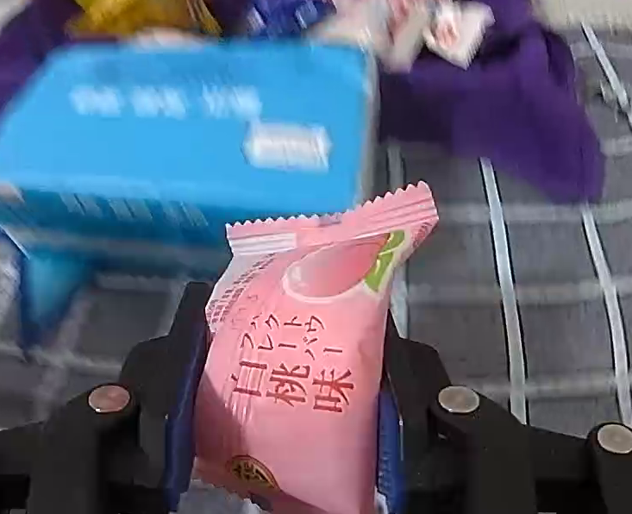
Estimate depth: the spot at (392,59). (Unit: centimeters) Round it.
26
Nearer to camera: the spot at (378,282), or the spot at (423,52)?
spot at (378,282)
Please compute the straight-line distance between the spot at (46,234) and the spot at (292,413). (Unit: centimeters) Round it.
16
